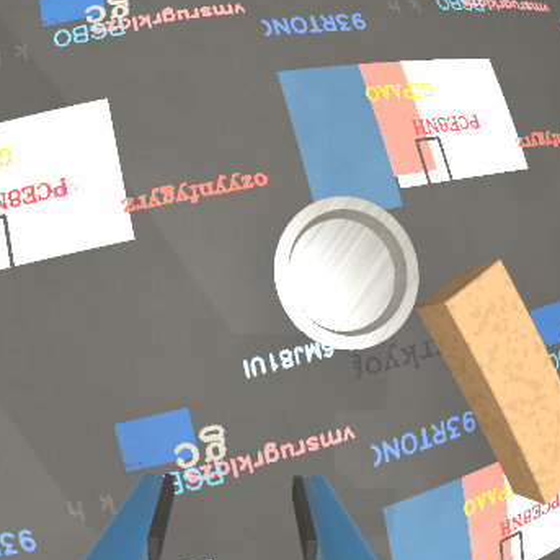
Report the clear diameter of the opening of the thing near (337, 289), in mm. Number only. 46
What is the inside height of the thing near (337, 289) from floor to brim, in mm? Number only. 7
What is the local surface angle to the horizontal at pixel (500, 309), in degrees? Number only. 0
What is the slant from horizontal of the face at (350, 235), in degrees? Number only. 0
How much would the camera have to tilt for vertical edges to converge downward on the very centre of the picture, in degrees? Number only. 15
